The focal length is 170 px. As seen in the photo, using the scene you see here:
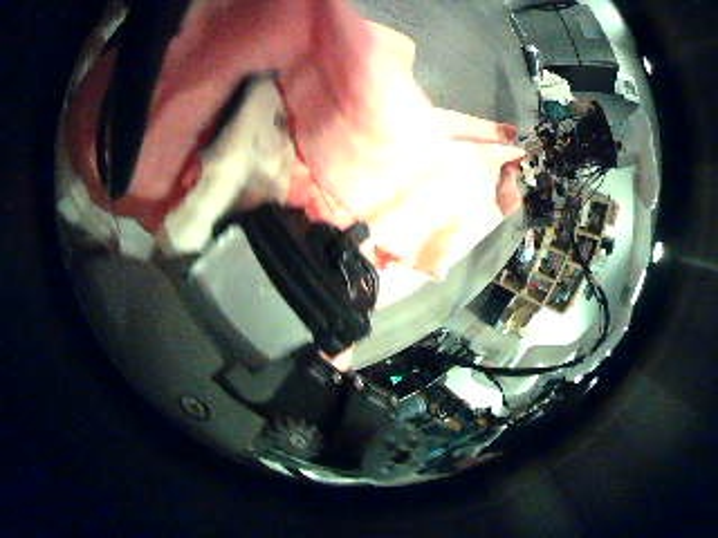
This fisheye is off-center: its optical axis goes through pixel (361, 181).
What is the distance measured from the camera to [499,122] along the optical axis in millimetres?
265

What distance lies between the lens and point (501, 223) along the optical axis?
1.110 ft

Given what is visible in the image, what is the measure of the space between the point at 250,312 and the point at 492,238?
18.61 inches

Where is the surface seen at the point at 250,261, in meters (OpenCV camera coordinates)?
(-0.098, 0.070, 0.123)

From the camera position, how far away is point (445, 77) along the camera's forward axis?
186 mm

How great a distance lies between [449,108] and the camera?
0.642ft

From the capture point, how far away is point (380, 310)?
0.202 metres

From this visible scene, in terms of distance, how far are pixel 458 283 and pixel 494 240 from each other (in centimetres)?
15.1

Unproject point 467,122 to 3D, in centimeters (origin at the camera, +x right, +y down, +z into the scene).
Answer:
(14.6, -8.2, 20.3)

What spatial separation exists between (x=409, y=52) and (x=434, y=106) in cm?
7.4

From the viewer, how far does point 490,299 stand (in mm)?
1705

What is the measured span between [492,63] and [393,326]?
0.531m

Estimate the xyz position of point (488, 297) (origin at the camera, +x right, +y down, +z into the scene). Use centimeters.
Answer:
(168.0, 154.1, 161.2)

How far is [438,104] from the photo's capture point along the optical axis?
7.32 inches

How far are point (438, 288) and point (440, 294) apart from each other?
0.101 ft

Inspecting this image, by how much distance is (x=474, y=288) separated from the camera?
0.345 meters

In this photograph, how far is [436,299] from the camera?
26.2cm
